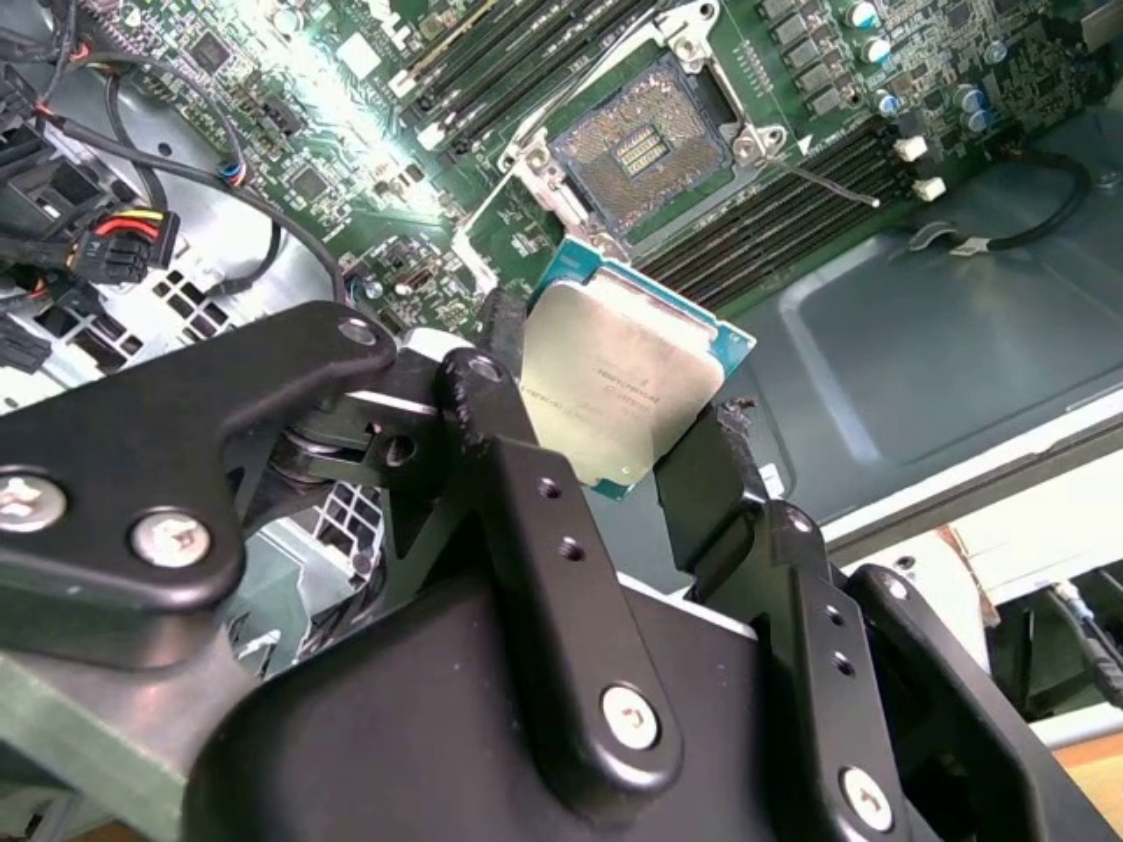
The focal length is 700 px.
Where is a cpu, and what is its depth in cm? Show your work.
Position in the image: (625, 388)
Endpoints: (525, 328), (691, 423)
Size in the image = √((691 − 525)² + (423 − 328)²) = 191 px
Real size ≈ 4.1 cm
Depth = focal length × real size / size in the image = 700 × 4.1 / 191 = 15.0 cm
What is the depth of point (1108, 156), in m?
0.241
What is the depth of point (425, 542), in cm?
10.0
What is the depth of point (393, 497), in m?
0.112
